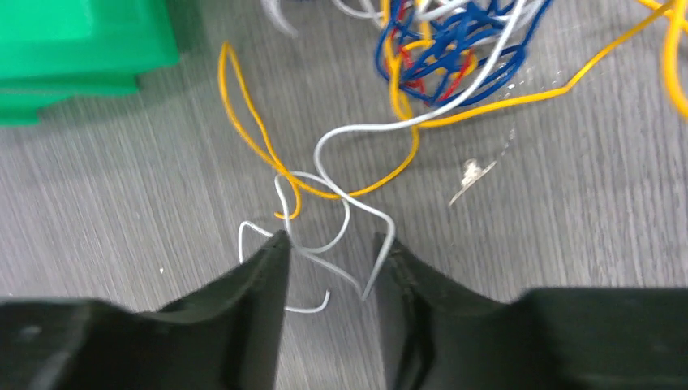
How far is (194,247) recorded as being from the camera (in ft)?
0.658

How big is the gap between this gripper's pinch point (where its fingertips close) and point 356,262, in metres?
0.021

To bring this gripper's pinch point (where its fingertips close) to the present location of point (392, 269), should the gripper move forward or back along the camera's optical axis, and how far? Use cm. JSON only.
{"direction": "back", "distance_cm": 5.1}

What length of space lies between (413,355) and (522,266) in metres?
0.086

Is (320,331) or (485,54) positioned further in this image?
(320,331)

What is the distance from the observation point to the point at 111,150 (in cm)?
20.8

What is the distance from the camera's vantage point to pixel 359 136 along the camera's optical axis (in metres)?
0.149

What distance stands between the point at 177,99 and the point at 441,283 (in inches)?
6.38

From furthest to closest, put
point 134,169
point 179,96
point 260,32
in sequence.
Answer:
point 134,169 → point 179,96 → point 260,32

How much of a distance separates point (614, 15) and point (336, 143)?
0.344ft

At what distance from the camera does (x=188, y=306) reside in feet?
0.233

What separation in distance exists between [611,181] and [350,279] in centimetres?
11.1

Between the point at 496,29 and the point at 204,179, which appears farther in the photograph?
the point at 204,179

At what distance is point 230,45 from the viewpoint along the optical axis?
0.532 feet

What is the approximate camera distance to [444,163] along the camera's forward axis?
0.139 meters

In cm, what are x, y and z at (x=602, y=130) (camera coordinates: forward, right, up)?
(11.7, 8.7, 2.2)

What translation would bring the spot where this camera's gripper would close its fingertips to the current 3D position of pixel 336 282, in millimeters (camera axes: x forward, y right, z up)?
(21, -1, -24)

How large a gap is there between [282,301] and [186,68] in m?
0.129

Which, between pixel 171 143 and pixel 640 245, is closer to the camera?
pixel 640 245

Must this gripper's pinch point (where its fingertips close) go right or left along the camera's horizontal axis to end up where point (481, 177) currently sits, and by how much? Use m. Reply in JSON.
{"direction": "right", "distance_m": 0.056}

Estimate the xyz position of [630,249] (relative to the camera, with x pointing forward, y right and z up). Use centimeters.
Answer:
(12.2, 10.1, -1.9)

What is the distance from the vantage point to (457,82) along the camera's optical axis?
127 millimetres

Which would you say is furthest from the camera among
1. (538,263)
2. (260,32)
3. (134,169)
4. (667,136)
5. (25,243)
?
(25,243)

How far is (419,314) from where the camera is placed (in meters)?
0.067

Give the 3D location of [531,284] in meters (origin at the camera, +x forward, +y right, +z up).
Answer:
(0.137, 0.074, -0.035)

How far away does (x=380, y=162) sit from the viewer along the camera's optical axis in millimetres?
149

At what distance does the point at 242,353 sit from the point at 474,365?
1.62 inches
